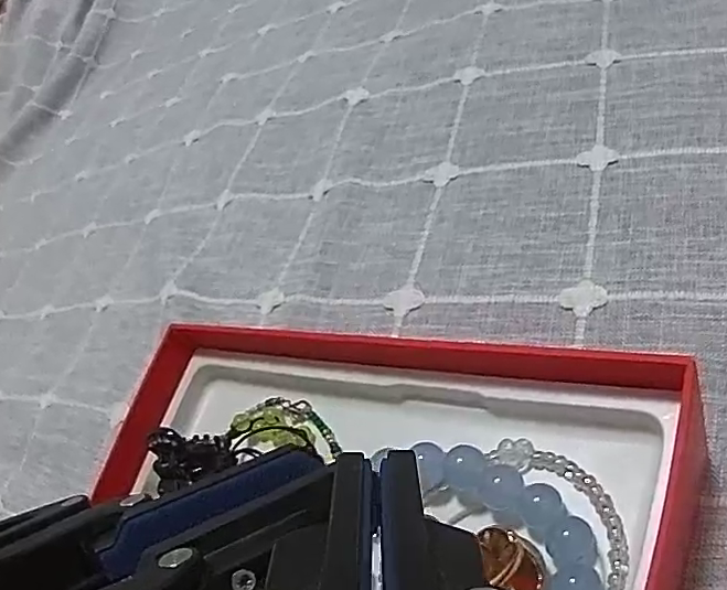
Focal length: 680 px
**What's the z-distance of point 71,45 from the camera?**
75.0 centimetres.

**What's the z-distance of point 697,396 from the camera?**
14.1 centimetres.

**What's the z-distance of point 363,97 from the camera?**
37.9 centimetres.

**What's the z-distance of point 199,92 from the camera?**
51.5 centimetres.

